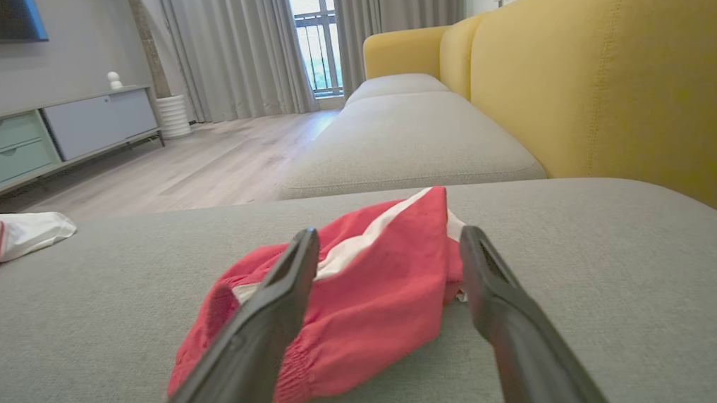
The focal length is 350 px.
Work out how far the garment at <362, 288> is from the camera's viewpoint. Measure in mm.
Around 209 mm.
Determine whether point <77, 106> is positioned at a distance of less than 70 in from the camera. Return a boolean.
False
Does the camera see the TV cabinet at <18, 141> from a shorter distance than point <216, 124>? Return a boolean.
True
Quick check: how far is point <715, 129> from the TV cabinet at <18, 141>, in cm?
Around 278.6 cm.
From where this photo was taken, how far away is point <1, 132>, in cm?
Around 183.0 cm.
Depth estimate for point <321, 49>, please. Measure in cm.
Around 379.8 cm.
